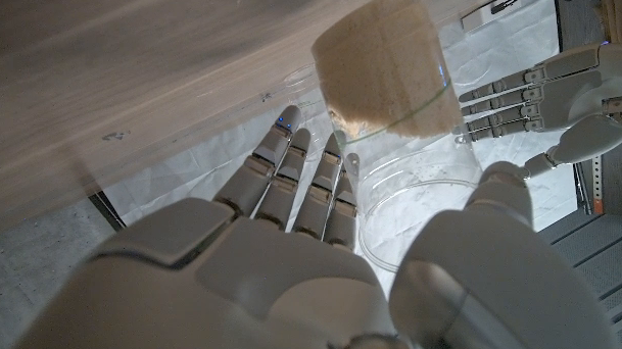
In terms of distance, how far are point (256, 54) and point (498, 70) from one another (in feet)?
3.083

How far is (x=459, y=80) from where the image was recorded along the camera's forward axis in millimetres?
758

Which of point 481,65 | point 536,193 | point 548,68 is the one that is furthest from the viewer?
point 536,193

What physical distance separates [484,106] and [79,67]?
1.525 feet

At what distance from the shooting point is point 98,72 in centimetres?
12.3

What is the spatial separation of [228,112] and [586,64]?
1.623ft

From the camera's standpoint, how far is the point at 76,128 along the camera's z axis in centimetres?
17.7

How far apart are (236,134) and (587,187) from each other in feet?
4.665

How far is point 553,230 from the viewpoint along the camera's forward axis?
1.587 m

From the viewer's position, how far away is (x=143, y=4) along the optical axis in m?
0.093

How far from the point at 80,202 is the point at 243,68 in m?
0.804

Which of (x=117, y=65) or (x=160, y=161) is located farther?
(x=160, y=161)

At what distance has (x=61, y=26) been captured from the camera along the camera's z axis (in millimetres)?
86

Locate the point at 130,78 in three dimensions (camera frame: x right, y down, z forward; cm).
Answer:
(-10.9, -5.4, 14.2)

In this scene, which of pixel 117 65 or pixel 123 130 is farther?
pixel 123 130

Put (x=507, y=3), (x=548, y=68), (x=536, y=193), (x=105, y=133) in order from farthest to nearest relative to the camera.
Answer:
(x=536, y=193) → (x=507, y=3) → (x=548, y=68) → (x=105, y=133)

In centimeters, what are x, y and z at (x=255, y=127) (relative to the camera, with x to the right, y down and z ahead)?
(-16.8, -13.5, 70.9)

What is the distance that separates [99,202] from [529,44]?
1476mm

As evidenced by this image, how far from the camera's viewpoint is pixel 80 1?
3.14 inches

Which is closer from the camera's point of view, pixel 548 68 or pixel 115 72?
pixel 115 72

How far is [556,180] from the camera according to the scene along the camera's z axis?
2.844ft

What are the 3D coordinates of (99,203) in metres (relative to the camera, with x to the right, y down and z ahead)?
(-0.626, 0.081, 0.698)

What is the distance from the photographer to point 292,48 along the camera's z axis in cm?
23.2
